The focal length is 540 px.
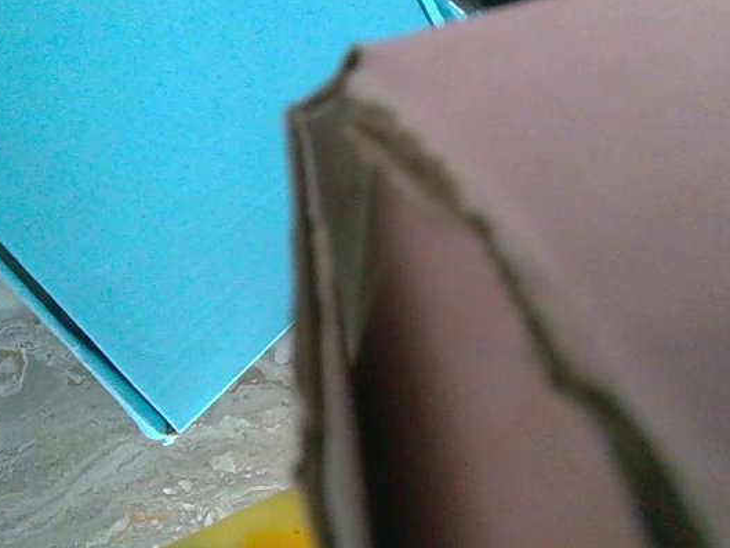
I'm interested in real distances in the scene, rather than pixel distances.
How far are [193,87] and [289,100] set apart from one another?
0.114 ft

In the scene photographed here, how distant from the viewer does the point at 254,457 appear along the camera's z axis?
8.24 inches

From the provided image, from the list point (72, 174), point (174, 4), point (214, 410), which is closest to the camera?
point (72, 174)

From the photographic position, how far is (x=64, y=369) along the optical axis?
175mm

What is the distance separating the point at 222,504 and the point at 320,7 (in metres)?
0.192

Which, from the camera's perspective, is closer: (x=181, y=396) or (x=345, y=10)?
(x=181, y=396)

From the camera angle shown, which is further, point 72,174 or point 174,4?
point 174,4

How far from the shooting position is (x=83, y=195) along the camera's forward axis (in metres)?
0.154

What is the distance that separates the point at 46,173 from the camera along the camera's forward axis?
149mm

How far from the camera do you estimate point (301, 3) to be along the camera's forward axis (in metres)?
0.204

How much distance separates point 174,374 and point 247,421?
54mm

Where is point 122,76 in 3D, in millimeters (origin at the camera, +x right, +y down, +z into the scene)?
(-73, -59, 164)

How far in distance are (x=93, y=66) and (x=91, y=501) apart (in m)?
0.138

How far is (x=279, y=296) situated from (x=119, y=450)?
76 millimetres

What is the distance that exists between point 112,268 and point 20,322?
4.2cm

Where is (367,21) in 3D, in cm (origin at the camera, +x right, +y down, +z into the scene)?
(0.1, -10.1, 22.1)

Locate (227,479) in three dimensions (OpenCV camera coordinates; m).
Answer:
(-0.053, 0.078, 0.202)

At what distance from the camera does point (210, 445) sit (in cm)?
20.0

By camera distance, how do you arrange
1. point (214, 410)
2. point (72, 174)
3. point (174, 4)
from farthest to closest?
point (214, 410) > point (174, 4) > point (72, 174)

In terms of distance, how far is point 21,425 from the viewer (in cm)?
16.6

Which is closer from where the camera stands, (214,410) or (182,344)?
(182,344)

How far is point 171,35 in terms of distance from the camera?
0.174m

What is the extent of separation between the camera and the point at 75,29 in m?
0.157
